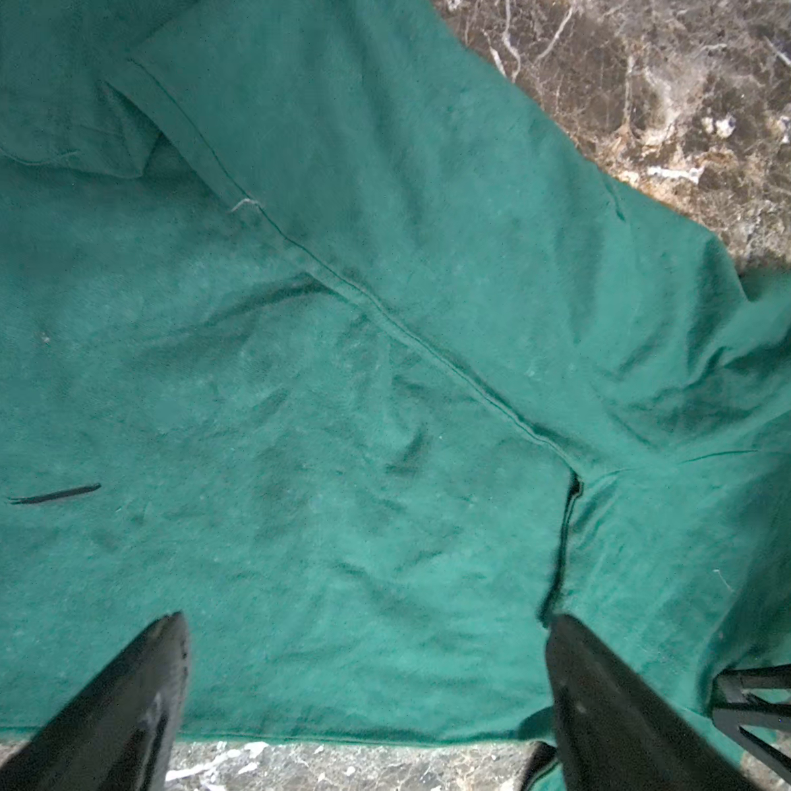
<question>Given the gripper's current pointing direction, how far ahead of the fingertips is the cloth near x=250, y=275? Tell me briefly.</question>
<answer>Roughly 13.9 centimeters ahead of the tips.</answer>
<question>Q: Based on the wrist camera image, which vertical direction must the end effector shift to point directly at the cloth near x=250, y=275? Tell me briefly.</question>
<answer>Up in the wrist-cam view.</answer>
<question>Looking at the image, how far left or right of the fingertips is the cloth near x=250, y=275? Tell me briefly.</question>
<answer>4.8 centimeters to the left, approximately.</answer>
